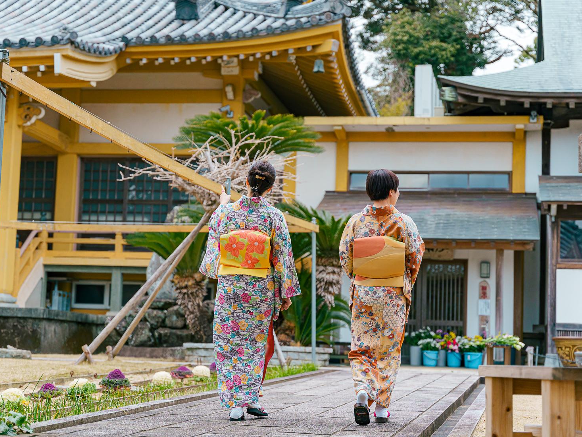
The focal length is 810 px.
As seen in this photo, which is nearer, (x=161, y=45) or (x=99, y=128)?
(x=99, y=128)

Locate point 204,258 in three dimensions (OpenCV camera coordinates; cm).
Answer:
(-59, 27, 549)

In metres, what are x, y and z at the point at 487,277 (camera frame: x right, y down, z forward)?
(3.50, 1.05, 14.53)

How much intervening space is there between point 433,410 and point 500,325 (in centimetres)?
862

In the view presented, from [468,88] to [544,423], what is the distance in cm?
1168

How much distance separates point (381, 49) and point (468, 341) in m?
16.8

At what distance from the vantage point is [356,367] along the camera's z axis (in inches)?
203

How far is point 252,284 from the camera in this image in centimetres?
531

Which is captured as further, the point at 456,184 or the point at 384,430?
the point at 456,184

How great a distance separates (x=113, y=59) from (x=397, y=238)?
8.94m

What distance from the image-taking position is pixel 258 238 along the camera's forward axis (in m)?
5.31

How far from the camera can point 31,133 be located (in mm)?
12974

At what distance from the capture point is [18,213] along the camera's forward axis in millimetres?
15236

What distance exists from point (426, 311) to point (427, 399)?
812 cm

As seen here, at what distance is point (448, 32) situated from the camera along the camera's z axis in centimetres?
2682

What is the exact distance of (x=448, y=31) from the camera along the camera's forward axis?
88.0 feet

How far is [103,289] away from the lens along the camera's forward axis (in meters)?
14.8

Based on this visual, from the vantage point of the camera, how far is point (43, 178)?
15.0 m

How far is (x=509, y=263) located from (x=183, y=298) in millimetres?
6100

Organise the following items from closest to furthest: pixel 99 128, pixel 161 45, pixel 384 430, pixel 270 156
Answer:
pixel 384 430 → pixel 99 128 → pixel 270 156 → pixel 161 45

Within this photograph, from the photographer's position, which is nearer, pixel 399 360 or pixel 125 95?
pixel 399 360

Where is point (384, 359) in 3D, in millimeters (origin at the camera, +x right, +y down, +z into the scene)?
(600, 903, 5224)

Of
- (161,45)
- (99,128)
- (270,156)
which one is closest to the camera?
(99,128)
